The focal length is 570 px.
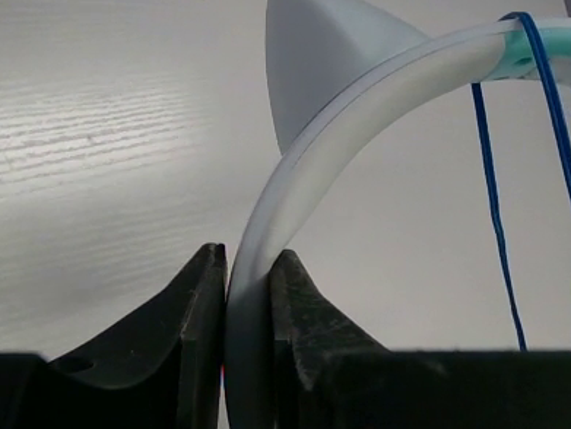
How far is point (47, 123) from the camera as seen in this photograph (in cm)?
28.4

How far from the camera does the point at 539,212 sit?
0.54 metres

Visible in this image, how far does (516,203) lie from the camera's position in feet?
1.69

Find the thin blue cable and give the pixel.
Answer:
(568, 169)

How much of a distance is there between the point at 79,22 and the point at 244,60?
104 mm

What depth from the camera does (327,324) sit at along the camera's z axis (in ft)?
0.30

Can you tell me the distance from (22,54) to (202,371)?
0.24 meters

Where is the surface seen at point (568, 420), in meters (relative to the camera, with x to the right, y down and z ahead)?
(0.016, 0.011, 0.032)

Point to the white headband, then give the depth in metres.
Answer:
[295,165], 0.128 metres

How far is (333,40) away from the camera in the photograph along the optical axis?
0.14 metres

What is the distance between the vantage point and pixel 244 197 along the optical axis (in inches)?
13.73

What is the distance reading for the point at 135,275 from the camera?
0.30 m

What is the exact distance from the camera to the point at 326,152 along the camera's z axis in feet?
0.42

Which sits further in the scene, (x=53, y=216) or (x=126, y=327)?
(x=53, y=216)

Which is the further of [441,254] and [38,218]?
[441,254]

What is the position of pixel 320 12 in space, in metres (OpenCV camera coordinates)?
(0.009, -0.052, 0.144)

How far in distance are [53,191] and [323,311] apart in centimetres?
22.2

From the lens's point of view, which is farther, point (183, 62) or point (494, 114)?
point (494, 114)

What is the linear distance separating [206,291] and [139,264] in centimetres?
20.5
